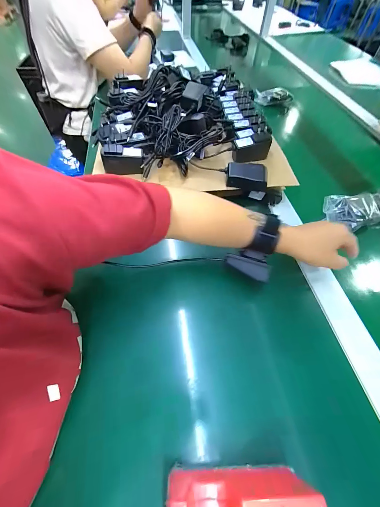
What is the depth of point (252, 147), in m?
0.398
